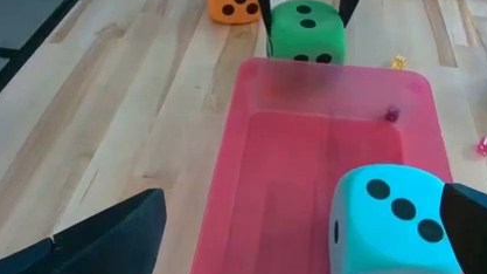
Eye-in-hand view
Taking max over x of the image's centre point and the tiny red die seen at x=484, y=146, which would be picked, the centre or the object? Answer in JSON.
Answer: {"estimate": "the object"}
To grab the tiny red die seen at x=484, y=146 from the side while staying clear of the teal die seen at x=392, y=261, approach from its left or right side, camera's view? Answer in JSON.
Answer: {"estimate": "right"}
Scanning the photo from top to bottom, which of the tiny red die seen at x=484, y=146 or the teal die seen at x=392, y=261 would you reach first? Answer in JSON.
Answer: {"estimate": "the tiny red die"}
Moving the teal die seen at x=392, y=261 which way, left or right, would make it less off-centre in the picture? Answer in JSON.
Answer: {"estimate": "left"}
